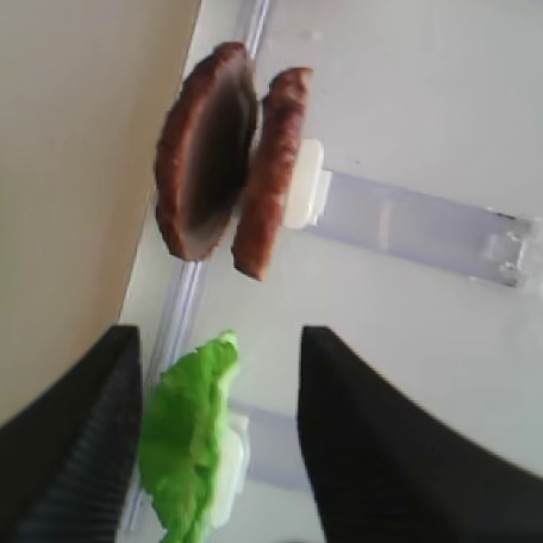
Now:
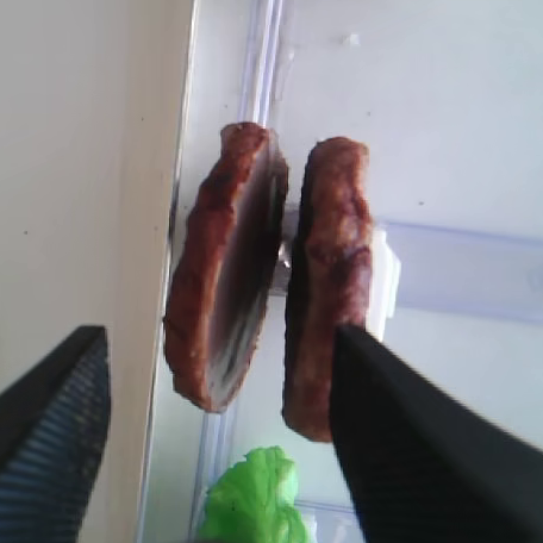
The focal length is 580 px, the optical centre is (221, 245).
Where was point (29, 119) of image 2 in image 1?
[70, 58]
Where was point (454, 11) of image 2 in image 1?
[389, 25]
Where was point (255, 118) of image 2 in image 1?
hidden
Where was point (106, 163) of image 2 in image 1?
[122, 98]
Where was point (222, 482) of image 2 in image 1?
[174, 368]
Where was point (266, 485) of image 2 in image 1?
[209, 364]
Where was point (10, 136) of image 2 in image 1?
[53, 68]
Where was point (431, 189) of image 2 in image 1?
[364, 150]
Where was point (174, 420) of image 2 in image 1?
[141, 314]
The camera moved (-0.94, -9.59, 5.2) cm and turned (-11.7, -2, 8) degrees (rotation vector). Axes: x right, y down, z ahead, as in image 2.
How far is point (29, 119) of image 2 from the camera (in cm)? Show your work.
In image 1: (70, 58)
Lens distortion: small
Corrected for the turn = (70, 58) rotated by (11.7, 2, -8) degrees = (44, -57)
Disparity in y = -57 − 119 = -176 px
Pixels from centre = -57 − 245 = -302 px
Depth = (focal length × move down − pixels from centre × move ahead) ÷ disparity = (580 × (-9.59) − (-302) × 5.2) ÷ (-176) = (-5562.2 − (-1570.4)) ÷ (-176) = -3991.8 ÷ (-176) = 22.7 cm
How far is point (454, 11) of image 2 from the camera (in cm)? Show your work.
In image 1: (389, 25)
Lens distortion: small
Corrected for the turn = (389, 25) rotated by (11.7, 2, -8) degrees = (386, -154)
Disparity in y = -154 − 11 = -165 px
Pixels from centre = -154 − 245 = -399 px
Depth = (focal length × move down − pixels from centre × move ahead) ÷ disparity = (580 × (-9.59) − (-399) × 5.2) ÷ (-165) = (-5562.2 − (-2074.8)) ÷ (-165) = -3487.4 ÷ (-165) = 21.1 cm
